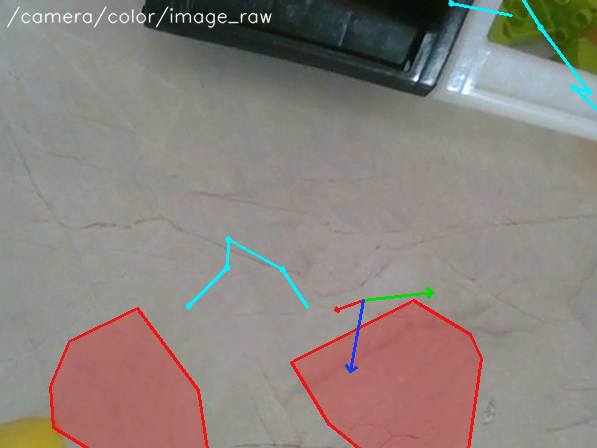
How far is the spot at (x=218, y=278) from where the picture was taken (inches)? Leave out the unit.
8.7
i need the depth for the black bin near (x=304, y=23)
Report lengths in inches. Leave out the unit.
8.6
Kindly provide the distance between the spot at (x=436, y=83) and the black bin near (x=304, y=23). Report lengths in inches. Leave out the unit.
2.4
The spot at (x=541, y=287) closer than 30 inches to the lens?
yes
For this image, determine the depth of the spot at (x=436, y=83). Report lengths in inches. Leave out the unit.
9.3
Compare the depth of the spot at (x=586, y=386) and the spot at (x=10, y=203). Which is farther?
spot at (x=586, y=386)
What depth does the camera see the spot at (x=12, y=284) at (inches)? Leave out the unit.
7.9
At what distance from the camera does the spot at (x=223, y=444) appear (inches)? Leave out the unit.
8.1
